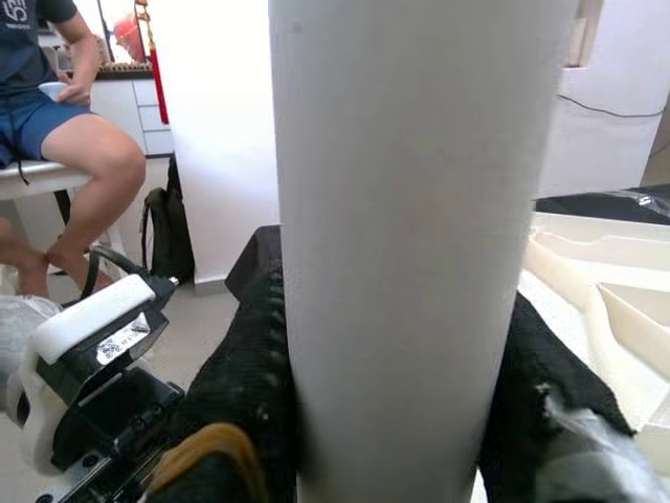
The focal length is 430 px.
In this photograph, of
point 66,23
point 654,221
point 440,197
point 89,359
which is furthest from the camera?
point 66,23

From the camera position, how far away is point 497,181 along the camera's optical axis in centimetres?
5.2

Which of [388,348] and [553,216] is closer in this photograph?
[388,348]

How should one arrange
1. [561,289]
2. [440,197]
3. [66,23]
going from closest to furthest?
1. [440,197]
2. [561,289]
3. [66,23]

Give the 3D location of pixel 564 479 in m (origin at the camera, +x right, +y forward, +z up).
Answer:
(0.030, 0.055, -0.030)

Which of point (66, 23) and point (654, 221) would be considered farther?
point (66, 23)

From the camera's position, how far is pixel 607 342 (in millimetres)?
322

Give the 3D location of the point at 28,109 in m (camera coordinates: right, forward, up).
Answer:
(-0.690, 0.951, 0.312)

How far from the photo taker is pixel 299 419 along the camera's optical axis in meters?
0.064

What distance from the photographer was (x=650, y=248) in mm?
447

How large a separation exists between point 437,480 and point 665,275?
1.610ft

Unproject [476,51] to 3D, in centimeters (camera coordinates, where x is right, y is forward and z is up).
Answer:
(1.6, 4.8, 2.2)

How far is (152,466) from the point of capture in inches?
7.62

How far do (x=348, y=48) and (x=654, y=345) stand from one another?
380 mm

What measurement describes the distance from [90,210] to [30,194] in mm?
125

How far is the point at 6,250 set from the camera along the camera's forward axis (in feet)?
3.335

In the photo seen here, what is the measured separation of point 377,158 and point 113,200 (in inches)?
43.89

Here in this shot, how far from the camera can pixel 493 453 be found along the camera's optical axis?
6.5 centimetres

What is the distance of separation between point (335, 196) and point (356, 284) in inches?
0.44

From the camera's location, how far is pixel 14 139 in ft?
3.124

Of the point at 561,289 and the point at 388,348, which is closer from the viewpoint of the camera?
the point at 388,348

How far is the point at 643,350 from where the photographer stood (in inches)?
12.44

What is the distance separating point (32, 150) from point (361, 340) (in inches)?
45.77
